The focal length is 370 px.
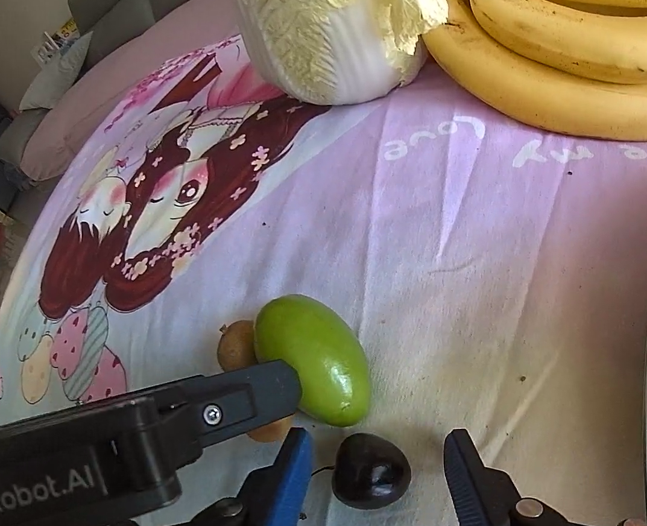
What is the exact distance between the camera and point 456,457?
0.09 meters

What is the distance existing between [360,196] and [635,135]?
0.498 ft

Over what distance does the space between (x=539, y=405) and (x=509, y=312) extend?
37mm

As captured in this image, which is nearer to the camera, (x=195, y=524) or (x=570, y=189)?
(x=195, y=524)

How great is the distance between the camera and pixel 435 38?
0.17 m

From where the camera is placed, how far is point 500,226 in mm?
143

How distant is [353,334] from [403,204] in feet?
0.22

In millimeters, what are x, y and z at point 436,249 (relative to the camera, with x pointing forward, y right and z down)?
(150, 47, -7)

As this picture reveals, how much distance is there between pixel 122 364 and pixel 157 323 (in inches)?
1.52

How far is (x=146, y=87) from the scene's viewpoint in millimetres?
447

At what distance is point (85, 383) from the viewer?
0.700 ft

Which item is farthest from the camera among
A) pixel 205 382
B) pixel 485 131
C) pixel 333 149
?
pixel 333 149

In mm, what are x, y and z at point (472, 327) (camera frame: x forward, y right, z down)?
(129, 56, 23)

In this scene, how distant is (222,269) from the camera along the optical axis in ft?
0.65

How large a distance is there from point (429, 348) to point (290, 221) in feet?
0.33

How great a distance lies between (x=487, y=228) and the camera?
0.14 m

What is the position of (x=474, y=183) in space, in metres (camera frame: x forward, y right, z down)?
(0.158, 0.067, -0.039)

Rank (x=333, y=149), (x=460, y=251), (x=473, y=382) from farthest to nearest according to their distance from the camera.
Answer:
(x=333, y=149) → (x=460, y=251) → (x=473, y=382)

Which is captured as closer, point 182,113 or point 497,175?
point 497,175

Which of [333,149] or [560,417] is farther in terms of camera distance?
[333,149]

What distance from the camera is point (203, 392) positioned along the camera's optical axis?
0.10 metres

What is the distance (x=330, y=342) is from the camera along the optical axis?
12.6 cm

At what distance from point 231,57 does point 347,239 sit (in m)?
0.33
